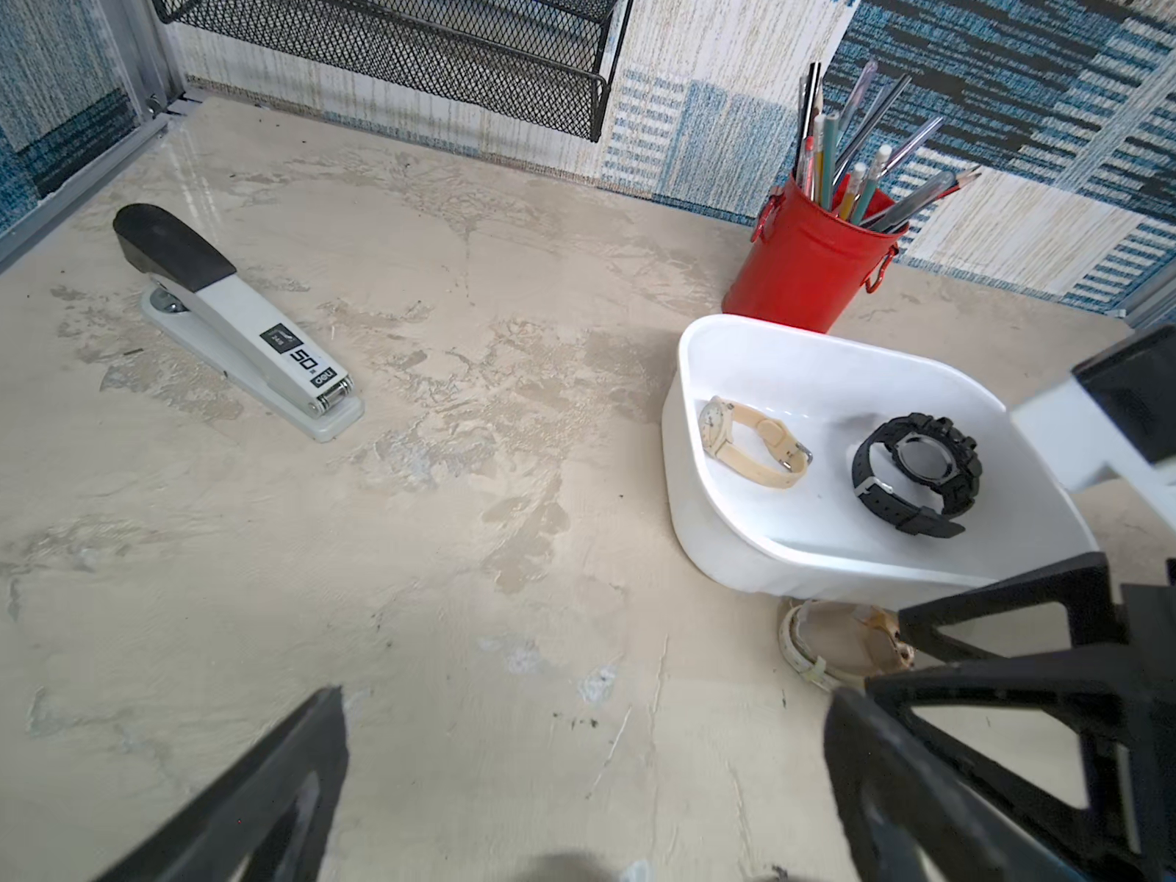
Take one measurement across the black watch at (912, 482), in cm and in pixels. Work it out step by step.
True size ≈ 7.9 cm
Edges: (896, 527), (936, 418)
Size in pixels = √((936 - 896)² + (527 - 418)²) = 116 px
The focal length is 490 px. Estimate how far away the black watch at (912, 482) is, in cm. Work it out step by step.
Depth = focal length · true size / size in pixels = 490 · 7.9 / 116 = 33.4 cm
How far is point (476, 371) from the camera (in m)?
0.33
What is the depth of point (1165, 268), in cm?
62.2
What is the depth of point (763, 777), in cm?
22.2
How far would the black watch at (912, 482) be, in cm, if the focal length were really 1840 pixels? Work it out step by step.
Depth = focal length · true size / size in pixels = 1840 · 7.9 / 116 = 125.3 cm
